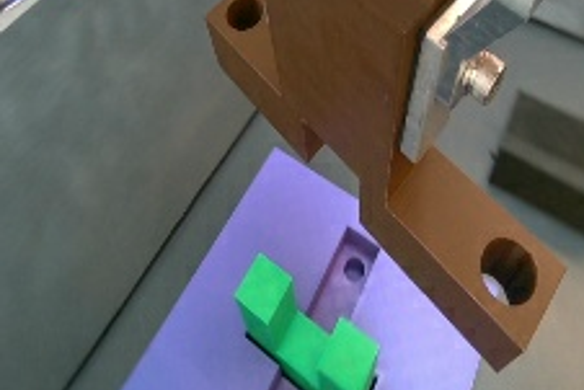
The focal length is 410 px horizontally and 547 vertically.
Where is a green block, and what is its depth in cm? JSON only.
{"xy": [347, 362], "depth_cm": 26.2}
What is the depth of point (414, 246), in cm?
17.1
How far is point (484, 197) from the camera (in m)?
0.173
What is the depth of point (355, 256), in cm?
37.6
